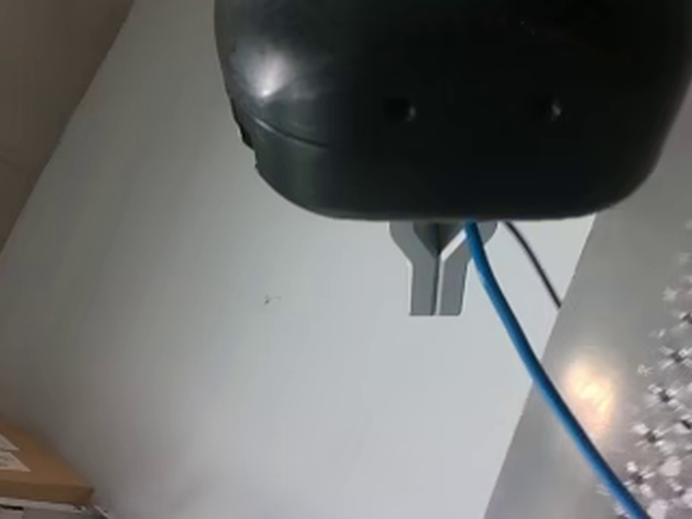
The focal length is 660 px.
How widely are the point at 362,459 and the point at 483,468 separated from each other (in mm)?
223

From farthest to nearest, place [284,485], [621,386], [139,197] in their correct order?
[139,197], [284,485], [621,386]

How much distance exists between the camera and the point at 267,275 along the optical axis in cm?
142.3

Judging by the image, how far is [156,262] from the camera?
165.7 cm

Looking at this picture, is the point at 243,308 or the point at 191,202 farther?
the point at 191,202

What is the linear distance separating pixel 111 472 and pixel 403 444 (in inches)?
28.01

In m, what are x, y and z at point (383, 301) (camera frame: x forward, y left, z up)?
(1.222, -0.071, -0.079)

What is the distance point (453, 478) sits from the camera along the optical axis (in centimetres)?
101.5

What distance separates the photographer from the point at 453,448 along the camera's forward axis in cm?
103.4

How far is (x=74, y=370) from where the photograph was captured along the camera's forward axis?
1.655m

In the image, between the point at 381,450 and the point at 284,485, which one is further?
the point at 284,485

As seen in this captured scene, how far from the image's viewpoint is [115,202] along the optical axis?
1.874 metres

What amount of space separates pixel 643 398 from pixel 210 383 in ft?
3.888

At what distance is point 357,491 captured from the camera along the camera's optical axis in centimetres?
109.9

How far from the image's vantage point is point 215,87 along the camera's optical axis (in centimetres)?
182.8

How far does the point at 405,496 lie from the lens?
1049mm

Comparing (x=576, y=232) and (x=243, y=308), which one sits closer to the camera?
(x=576, y=232)

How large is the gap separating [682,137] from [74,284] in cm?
173.0

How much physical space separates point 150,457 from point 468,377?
0.728 meters

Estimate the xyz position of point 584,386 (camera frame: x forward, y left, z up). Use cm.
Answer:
(31.5, -11.7, -6.2)

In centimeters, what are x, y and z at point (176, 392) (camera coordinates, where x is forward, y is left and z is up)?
(143.3, 36.5, -28.7)

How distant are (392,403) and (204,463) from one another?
433 millimetres

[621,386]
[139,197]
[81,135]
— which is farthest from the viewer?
[81,135]
